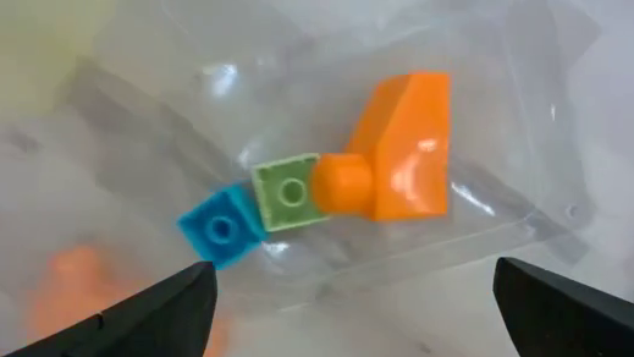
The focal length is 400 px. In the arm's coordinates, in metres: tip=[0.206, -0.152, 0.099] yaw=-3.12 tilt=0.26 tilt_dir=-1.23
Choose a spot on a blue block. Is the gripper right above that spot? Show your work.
Blue block: at (222, 229)
Going straight down, the gripper lands at: (363, 226)
Error right in the image ≈ -0.069 m
Error up in the image ≈ 0.001 m
Image right, in the arm's axes = (cos(yaw), sin(yaw)) = (cos(-3.12), sin(-3.12)) = (-1.000, -0.022)
Image up, in the arm's axes = (-sin(yaw), cos(yaw)) = (0.022, -1.000)
Move = error right × image right + error up × image up = -0.069 × (-1.000, -0.022) + 0.001 × (0.022, -1.000) = (0.069, 0.001) m
Goal = tip + move = (0.206, -0.152) + (0.069, 0.001) = (0.275, -0.151) m
Length of the move = √(0.069² + 0.001²) = 0.069 m
Lined up (within 0.02 m)? 0.069 ≥ 0.02, so no
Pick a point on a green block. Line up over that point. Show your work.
Green block: at (290, 210)
Going straight down, the gripper lands at: (363, 226)
Error right in the image ≈ -0.035 m
Error up in the image ≈ 0.012 m
Image right, in the arm's axes = (cos(yaw), sin(yaw)) = (cos(-3.12), sin(-3.12)) = (-1.000, -0.022)
Image up, in the arm's axes = (-sin(yaw), cos(yaw)) = (0.022, -1.000)
Move = error right × image right + error up × image up = -0.035 × (-1.000, -0.022) + 0.012 × (0.022, -1.000) = (0.035, -0.011) m
Goal = tip + move = (0.206, -0.152) + (0.035, -0.011) = (0.241, -0.163) m
Length of the move = √(0.035² + (-0.011)²) = 0.037 m
Lined up already (within 0.02 m)? 0.037 ≥ 0.02, so no
